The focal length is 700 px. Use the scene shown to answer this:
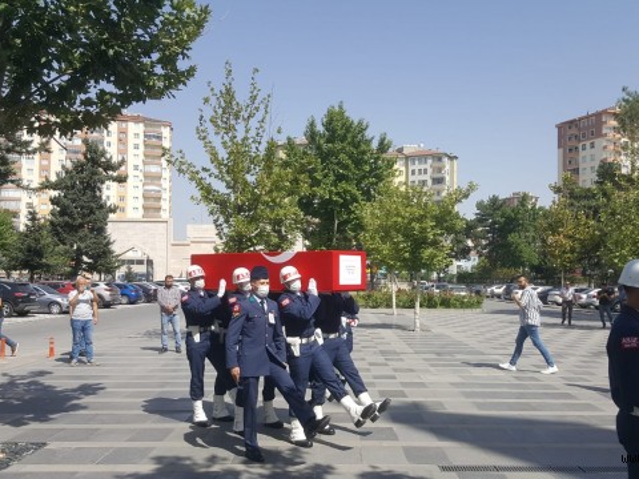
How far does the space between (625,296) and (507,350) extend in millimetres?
13638

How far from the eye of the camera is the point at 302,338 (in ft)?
25.3

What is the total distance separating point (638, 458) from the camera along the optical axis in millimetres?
4029

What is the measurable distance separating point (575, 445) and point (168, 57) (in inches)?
252

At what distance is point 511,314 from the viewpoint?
3618cm

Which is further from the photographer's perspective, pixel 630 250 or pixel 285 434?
pixel 630 250

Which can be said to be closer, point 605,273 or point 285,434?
point 285,434

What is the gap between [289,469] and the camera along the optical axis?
6721mm

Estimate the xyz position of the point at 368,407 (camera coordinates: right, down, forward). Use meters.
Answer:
(0.53, 1.83, 7.57)

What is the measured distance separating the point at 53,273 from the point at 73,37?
154 feet

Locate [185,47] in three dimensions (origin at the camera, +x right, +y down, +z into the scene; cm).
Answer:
(-162, -234, 851)

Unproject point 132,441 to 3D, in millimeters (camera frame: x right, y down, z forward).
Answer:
(-2067, 2231, 7765)

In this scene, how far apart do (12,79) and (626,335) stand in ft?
22.3

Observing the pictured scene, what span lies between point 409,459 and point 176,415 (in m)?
3.60

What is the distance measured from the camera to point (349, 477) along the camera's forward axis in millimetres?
6378

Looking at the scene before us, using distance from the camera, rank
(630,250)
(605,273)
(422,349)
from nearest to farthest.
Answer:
(422,349) → (630,250) → (605,273)

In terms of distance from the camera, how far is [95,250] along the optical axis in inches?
2067

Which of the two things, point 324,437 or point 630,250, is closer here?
point 324,437

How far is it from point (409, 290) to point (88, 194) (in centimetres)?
2568

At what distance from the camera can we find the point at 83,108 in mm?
8320

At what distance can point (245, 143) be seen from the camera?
18904mm

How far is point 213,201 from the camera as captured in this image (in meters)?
18.9

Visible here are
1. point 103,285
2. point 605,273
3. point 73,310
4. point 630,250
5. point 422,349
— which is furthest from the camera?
point 605,273
